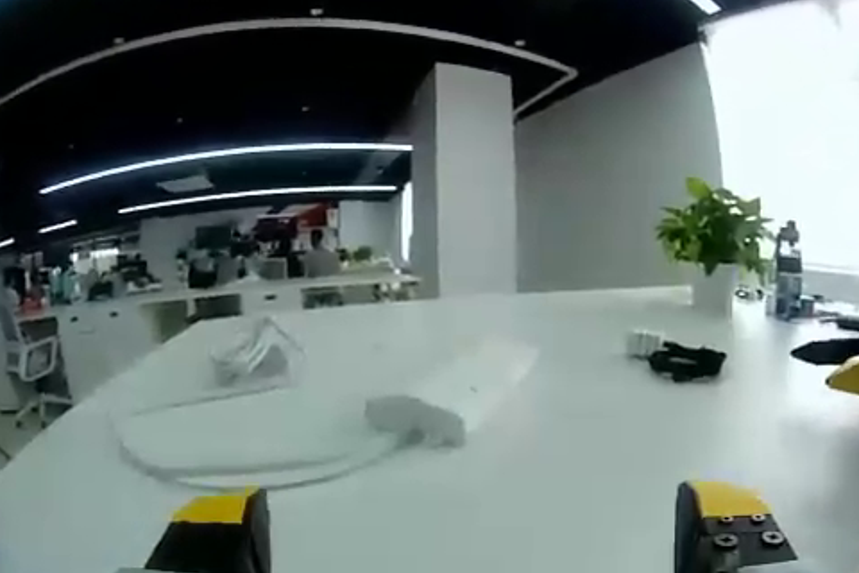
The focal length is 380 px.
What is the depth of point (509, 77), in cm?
332.1
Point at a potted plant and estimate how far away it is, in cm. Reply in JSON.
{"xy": [718, 231], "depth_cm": 82.5}
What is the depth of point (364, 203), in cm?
495.7
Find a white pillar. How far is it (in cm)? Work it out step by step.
Position in the image: (464, 246)
Endpoints: (413, 180), (515, 179)
Size in pixels = sqrt((515 - 413)^2 + (180 - 179)^2) = 102 px
Real size ≈ 98.3 cm
Distance = focal length * real size / size in pixels = 380 * 98.3 / 102 = 366.2 cm
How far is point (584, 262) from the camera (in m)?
3.381
